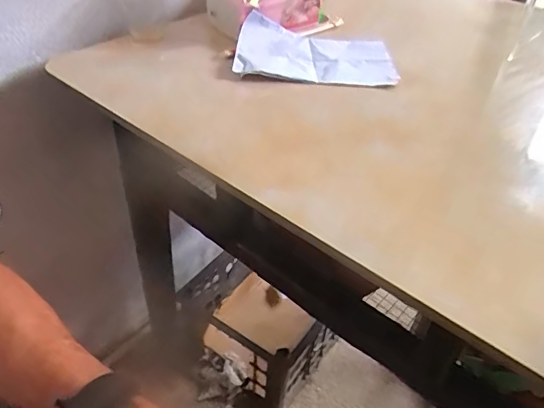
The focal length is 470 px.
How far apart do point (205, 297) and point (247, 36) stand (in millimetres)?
615

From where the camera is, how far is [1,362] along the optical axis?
1.132 feet

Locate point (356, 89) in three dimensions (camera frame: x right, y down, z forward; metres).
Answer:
(0.105, -0.141, 0.584)

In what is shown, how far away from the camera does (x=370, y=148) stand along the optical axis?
51.5 cm

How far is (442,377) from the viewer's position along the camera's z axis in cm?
47.3

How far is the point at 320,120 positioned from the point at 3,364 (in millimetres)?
385

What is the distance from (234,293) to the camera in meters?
1.17

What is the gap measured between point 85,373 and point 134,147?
1.330ft

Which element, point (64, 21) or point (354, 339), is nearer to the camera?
point (354, 339)

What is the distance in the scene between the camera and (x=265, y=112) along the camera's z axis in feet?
1.75

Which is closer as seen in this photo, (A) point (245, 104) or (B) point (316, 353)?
(A) point (245, 104)

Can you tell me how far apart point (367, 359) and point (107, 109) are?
81.1 cm

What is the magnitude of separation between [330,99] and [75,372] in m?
0.40

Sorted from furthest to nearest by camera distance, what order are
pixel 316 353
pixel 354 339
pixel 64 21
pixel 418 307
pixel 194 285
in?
pixel 316 353, pixel 194 285, pixel 64 21, pixel 354 339, pixel 418 307

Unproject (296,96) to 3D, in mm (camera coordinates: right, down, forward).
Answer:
(29, -128, 562)

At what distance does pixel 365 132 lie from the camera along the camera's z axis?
53.4cm

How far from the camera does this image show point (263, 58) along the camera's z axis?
623 millimetres

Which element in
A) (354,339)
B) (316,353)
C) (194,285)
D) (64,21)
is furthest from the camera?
(316,353)

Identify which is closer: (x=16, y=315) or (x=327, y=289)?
(x=16, y=315)

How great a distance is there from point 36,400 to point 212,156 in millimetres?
246

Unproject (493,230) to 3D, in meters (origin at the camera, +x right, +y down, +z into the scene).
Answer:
(0.211, 0.025, 0.451)

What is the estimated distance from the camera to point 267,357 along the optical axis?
84.5 centimetres

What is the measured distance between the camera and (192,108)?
52.5 centimetres
